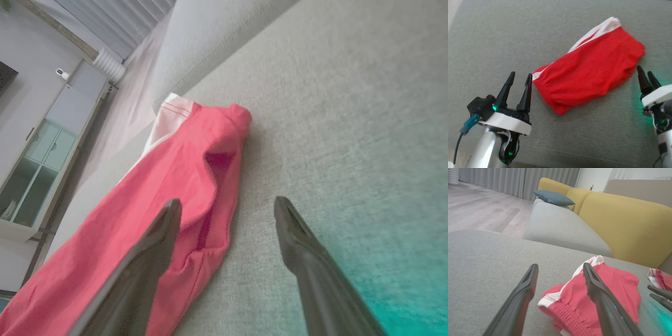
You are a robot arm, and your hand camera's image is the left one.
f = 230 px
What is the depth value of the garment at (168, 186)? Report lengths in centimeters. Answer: 17.9 centimeters.
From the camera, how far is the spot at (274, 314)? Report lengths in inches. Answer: 3.8 inches.
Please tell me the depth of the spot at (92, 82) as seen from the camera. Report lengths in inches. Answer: 106.4 inches.
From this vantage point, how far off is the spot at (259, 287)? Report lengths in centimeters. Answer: 10.8 centimeters.
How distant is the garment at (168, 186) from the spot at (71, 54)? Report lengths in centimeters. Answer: 362.2 centimeters.
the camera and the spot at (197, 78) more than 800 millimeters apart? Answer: No.
